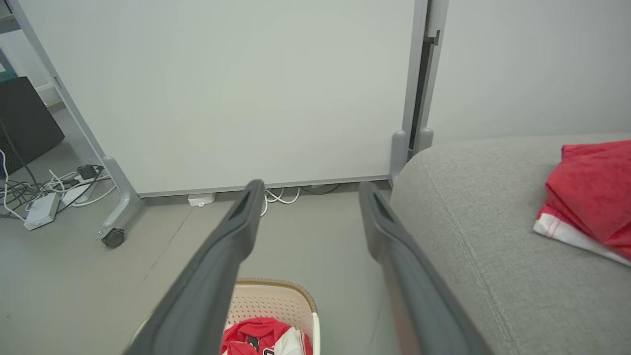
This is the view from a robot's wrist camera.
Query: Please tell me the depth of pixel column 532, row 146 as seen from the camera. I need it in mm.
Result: Around 380 millimetres.
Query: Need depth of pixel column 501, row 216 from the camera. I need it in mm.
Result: Around 276 millimetres.
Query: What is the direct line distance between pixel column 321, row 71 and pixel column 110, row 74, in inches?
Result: Around 22.8 inches.
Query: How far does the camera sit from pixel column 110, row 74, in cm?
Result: Around 63.8 centimetres.
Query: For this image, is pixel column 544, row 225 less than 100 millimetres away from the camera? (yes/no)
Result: No.
